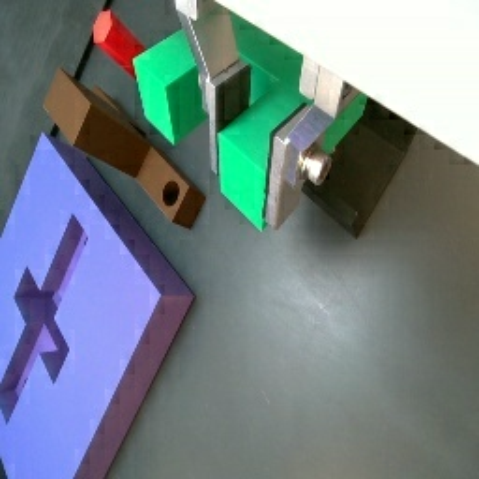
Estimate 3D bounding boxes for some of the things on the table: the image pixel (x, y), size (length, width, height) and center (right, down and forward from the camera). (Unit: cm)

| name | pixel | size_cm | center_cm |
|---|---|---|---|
| brown plastic block | [165, 186] | [6.2, 3.1, 3.0] | [-6.6, -3.7, 29.1] |

